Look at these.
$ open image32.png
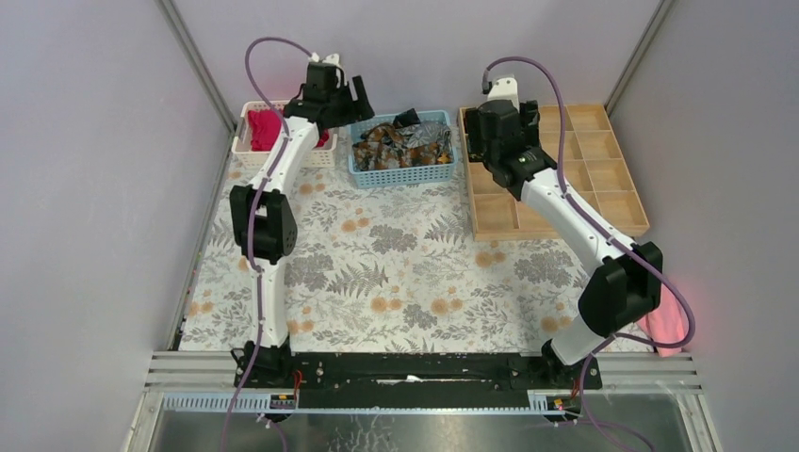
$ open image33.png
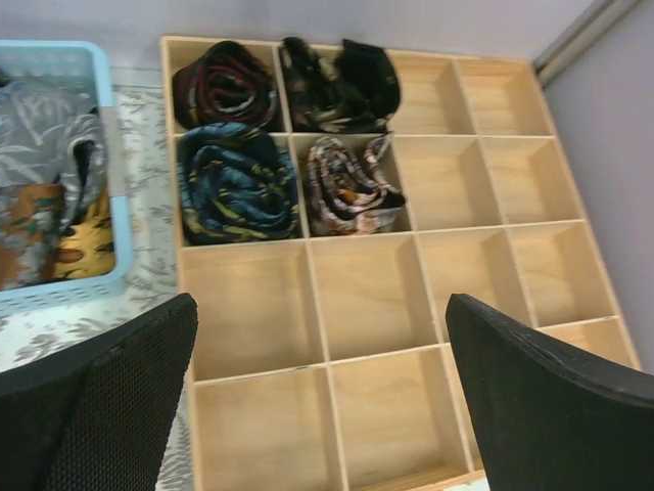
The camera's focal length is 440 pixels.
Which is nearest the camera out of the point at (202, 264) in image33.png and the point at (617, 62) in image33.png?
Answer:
The point at (202, 264) in image33.png.
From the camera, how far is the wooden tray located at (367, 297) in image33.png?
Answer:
~44.7cm.
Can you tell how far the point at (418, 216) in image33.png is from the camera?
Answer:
~49.5cm.
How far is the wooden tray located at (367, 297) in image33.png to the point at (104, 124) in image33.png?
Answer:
~28.0cm.
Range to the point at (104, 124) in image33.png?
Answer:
~34.6cm.
